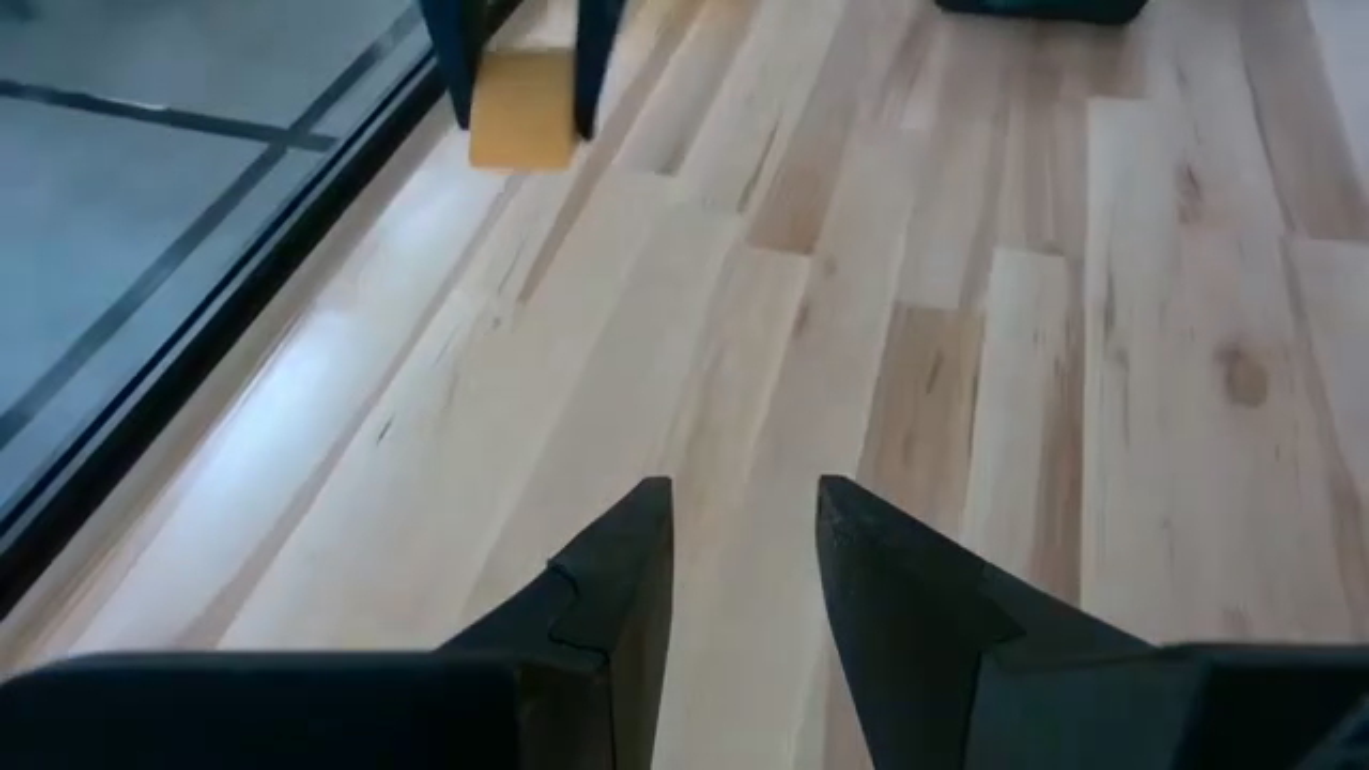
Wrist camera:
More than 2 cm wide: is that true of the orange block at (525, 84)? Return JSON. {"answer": true}
